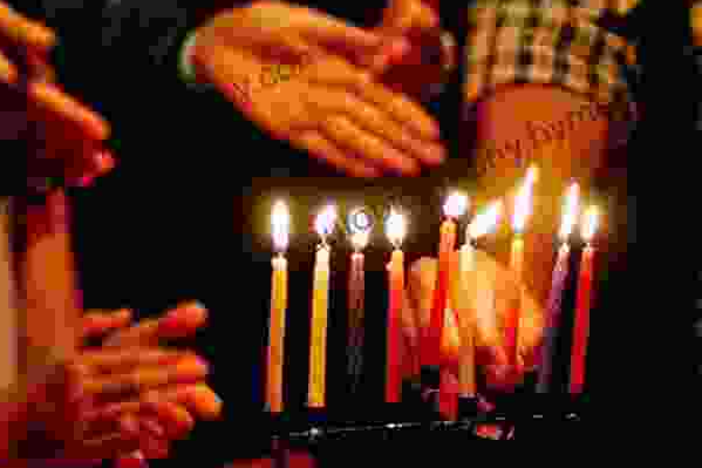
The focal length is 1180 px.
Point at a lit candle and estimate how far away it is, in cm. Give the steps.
Pixel: (278, 310)
Edges: (275, 411), (280, 202)
Apparent size = √((280 - 275)² + (411 - 202)²) = 209 px
Real size ≈ 11.1 cm
Distance = focal length · real size / apparent size = 1180 · 11.1 / 209 = 62.7 cm
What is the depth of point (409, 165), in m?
0.986
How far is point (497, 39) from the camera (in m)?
0.979
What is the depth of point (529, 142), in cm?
94.8
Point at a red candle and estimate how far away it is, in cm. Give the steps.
Pixel: (519, 263)
Edges: (510, 361), (531, 167)
Apparent size = √((531 - 510)² + (361 - 167)²) = 195 px
Real size ≈ 11.2 cm
Distance = focal length · real size / apparent size = 1180 · 11.2 / 195 = 67.8 cm
